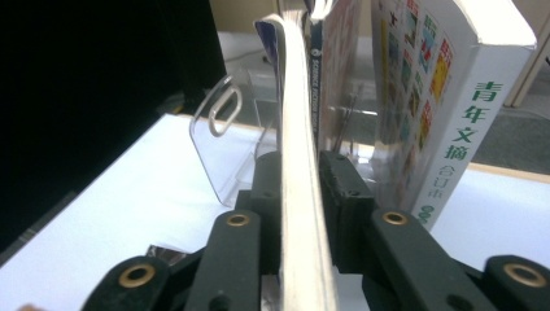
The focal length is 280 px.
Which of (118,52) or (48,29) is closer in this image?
(48,29)

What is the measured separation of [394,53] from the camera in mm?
233

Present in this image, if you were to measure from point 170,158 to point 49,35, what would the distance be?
962 mm

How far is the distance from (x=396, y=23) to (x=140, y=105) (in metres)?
1.524

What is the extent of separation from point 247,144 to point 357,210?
16.29 inches

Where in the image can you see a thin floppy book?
(298, 130)

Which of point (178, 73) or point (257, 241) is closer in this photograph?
point (257, 241)

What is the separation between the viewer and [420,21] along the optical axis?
0.171 meters

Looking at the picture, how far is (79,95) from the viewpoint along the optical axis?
1.183 meters

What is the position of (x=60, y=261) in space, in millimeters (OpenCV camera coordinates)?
(-285, 140, 372)

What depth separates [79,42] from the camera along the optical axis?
1134 millimetres

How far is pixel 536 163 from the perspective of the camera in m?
1.132

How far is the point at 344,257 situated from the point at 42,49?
4.428 ft

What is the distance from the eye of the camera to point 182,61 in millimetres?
1495

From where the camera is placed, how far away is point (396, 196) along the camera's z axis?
0.228m

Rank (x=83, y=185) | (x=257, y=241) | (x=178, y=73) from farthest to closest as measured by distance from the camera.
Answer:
(x=178, y=73) > (x=83, y=185) > (x=257, y=241)

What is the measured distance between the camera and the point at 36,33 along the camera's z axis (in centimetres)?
99.8

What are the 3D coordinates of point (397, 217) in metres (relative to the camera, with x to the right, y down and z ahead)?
(0.031, 0.015, 0.071)
